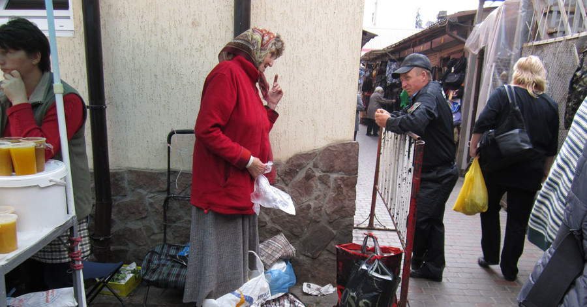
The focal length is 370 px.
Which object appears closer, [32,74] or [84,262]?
[32,74]

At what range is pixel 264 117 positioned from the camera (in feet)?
8.39

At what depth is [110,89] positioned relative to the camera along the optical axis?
10.5 ft

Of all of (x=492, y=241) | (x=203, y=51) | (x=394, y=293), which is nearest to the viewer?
(x=394, y=293)

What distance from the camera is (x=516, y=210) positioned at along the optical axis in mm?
3488

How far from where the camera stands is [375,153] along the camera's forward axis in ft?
33.7

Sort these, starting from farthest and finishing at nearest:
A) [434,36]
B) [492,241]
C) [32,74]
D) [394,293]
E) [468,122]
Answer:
[434,36]
[468,122]
[492,241]
[394,293]
[32,74]

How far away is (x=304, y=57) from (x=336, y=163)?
953 mm

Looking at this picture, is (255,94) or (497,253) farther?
(497,253)

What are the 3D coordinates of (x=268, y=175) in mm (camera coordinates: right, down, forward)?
(-187, 163, 2768)

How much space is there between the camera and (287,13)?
3092mm

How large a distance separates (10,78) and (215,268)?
1600 mm

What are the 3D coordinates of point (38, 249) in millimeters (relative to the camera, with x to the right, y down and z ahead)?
(-1091, 409, 1589)

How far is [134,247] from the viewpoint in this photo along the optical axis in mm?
3465

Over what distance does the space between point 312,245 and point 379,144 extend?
1.54 meters

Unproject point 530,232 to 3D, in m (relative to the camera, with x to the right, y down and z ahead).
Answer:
(1.42, 0.47, 2.22)

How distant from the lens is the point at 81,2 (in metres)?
3.08

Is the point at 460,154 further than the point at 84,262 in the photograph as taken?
Yes

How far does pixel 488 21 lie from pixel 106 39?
227 inches

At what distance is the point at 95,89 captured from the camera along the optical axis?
3010mm

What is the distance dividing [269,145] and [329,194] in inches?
35.0

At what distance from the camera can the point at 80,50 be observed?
314cm

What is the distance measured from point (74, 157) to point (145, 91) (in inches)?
46.1
